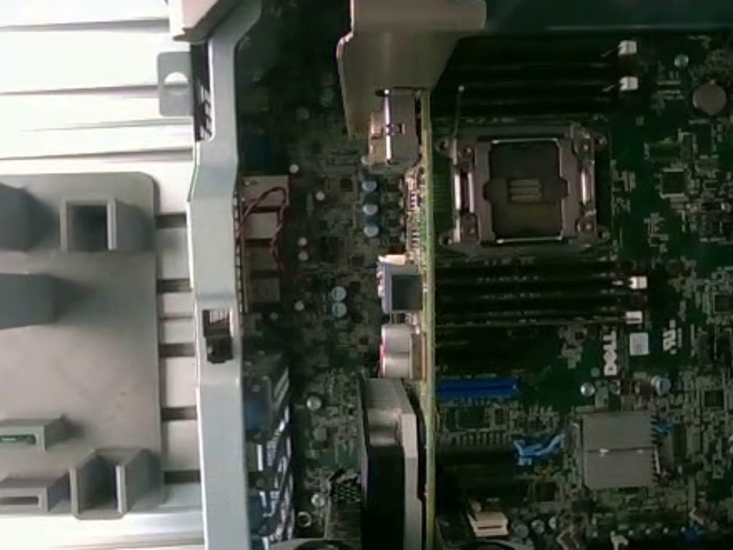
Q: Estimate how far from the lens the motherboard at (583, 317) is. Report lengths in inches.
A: Estimated at 15.4 inches.
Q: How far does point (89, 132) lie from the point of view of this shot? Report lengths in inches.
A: Somewhere near 15.8 inches.
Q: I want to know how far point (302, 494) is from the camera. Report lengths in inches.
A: The depth is 15.2 inches.
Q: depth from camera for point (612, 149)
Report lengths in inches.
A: I'd say 15.5 inches.
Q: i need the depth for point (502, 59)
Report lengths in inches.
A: Its depth is about 15.4 inches.
